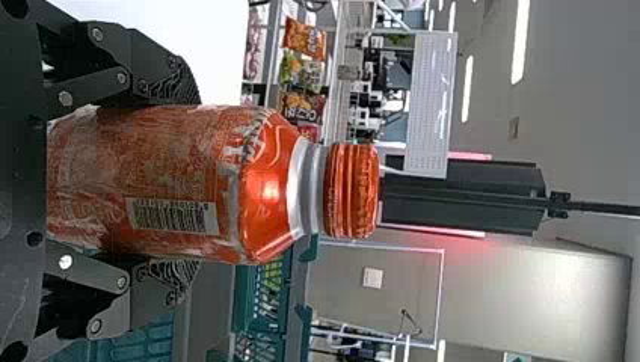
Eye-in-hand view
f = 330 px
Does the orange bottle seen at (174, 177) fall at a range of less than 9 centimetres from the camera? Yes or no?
No.

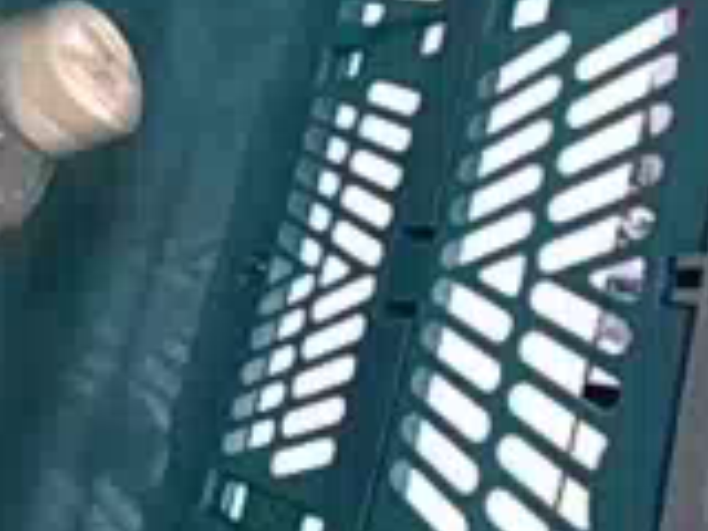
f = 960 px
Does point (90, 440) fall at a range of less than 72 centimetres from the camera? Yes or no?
Yes.

